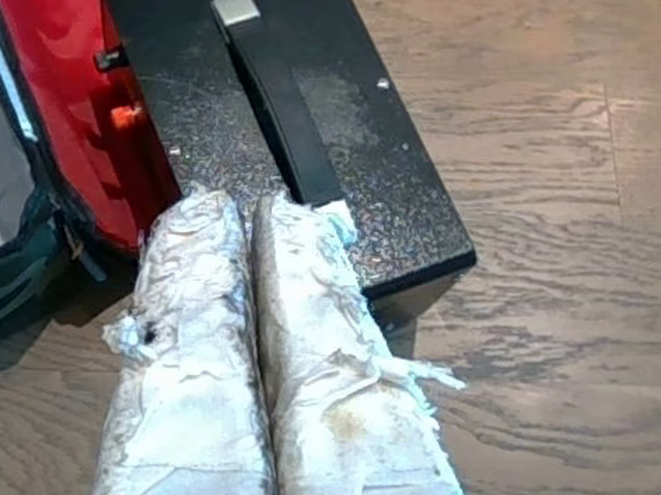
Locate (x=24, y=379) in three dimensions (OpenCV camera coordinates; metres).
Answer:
(-0.233, 0.101, 0.658)

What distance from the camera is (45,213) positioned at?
1.793ft

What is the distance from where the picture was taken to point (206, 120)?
0.602 meters

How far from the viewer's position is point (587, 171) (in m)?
0.798

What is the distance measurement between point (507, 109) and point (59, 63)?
0.375 m

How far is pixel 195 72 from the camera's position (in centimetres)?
61.2

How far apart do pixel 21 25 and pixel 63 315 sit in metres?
0.219

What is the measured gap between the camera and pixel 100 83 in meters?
0.726

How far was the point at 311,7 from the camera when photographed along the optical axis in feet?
2.105

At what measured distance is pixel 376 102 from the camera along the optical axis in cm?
62.4

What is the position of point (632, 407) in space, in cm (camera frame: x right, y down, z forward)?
(22.2, 12.2, 73.5)

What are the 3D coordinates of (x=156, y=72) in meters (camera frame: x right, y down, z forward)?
(-0.120, -0.119, 0.606)

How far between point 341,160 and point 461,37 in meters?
0.272

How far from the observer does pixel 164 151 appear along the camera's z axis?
0.595m

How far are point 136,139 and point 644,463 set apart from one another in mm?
450

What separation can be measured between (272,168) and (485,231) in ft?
0.764

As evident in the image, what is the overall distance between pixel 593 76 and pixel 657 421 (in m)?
0.294

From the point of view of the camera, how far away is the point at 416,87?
0.800 meters
